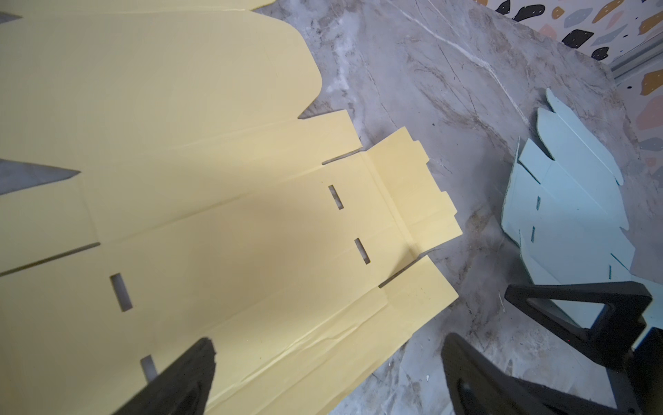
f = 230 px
Please report the distance between the lens and the surface at (92, 78).
1: 7.8 cm
2: 52.9 cm
3: 14.7 cm
4: 27.9 cm
3
What depth would a depth sensor at the camera report for the surface at (282, 315)?
1: 7.1 cm
2: 3.3 cm
3: 34.0 cm
4: 15.6 cm
4
Say the depth of the surface at (150, 193).
1: 6.8 cm
2: 14.5 cm
3: 9.9 cm
4: 4.6 cm
2
Of the surface at (441, 370) and the surface at (542, 24), which one is farther from the camera?
1: the surface at (542, 24)
2: the surface at (441, 370)
1
Of the surface at (525, 200) and the surface at (584, 173), which has the smaller depth?
1: the surface at (584, 173)
2: the surface at (525, 200)
2
